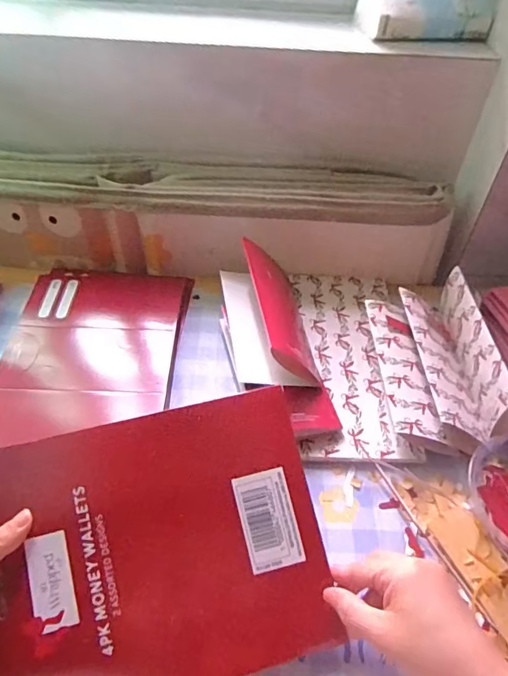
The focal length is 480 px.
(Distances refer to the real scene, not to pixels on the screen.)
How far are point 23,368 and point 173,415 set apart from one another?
0.23m

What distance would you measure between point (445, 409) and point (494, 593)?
0.15 metres

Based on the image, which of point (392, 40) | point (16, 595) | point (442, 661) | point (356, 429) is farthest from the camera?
point (392, 40)

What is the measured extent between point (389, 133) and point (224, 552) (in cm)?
82.6

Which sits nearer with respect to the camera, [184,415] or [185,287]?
[184,415]

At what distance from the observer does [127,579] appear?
32.2cm

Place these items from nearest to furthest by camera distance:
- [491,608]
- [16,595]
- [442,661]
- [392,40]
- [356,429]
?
[442,661] → [16,595] → [491,608] → [356,429] → [392,40]

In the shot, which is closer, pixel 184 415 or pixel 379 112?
pixel 184 415

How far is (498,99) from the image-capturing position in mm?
530

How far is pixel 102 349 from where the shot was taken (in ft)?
1.79

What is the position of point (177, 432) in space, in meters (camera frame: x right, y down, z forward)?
(-0.058, 0.072, 0.358)

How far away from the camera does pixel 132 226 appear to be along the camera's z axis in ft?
1.92

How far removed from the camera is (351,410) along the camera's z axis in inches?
18.77

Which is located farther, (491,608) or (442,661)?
(491,608)

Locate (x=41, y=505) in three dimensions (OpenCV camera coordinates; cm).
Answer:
(-14.8, 11.7, 32.6)

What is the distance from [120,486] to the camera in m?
0.34

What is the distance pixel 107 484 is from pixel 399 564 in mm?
209

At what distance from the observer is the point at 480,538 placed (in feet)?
1.27

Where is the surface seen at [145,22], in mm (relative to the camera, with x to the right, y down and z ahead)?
(-130, -377, 611)

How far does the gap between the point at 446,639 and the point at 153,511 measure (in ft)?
0.67

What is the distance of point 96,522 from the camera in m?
0.33

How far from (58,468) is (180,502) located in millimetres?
90

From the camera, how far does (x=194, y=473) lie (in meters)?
0.35
